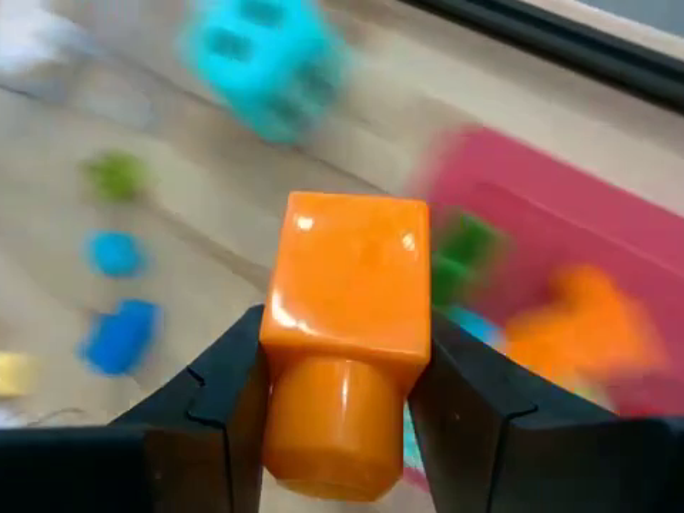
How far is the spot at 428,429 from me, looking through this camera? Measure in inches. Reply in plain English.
The spot at 428,429 sits about 3.4in away.
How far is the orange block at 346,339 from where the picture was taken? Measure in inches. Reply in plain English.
That's 3.3in.
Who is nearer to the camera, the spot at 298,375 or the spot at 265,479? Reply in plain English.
I'd say the spot at 298,375.
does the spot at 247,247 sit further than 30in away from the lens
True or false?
false
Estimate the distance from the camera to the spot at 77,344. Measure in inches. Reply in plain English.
Maybe 15.2in.
